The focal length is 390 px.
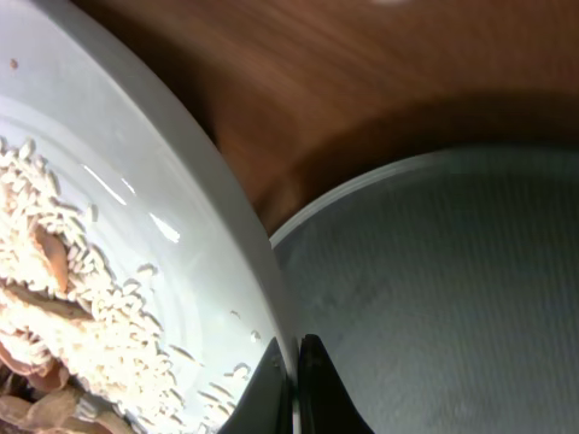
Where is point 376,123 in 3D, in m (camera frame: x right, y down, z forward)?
(0.051, -0.055, 0.228)

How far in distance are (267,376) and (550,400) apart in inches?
10.38

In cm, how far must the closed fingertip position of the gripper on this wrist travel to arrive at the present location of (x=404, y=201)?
15.9

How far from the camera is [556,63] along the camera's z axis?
0.198m

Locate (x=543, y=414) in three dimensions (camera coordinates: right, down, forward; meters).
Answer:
(0.168, 0.131, 0.252)

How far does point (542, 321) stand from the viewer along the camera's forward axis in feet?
0.769

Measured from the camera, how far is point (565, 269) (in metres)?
0.222

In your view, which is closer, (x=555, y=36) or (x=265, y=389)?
(x=265, y=389)

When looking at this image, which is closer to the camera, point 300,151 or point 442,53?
point 442,53

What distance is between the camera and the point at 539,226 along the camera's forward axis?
21.9 centimetres

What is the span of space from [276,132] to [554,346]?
0.716ft

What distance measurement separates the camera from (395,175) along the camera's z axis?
0.224 metres

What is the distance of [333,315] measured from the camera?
26.6 centimetres

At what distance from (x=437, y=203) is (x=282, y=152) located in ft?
0.322

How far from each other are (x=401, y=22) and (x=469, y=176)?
0.093 meters

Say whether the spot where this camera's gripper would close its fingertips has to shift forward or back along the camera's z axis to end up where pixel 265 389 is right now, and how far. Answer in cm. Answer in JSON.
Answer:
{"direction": "back", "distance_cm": 2.8}

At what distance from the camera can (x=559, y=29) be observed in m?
0.194

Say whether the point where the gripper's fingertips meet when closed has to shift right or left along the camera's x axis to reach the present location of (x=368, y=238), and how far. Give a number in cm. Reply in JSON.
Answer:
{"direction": "right", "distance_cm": 4.8}

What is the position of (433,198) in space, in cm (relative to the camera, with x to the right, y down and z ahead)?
(8.5, -1.1, 22.8)

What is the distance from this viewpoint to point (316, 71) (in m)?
0.227

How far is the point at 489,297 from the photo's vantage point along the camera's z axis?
0.780 feet

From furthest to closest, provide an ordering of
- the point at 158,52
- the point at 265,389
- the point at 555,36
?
1. the point at 158,52
2. the point at 555,36
3. the point at 265,389

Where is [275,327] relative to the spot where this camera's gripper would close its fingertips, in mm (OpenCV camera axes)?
(-5, -10, -9)

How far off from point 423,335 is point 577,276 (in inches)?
3.80

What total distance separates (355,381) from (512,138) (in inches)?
7.49

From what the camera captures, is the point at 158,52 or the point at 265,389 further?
the point at 158,52

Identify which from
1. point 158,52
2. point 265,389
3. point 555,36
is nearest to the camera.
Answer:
point 265,389
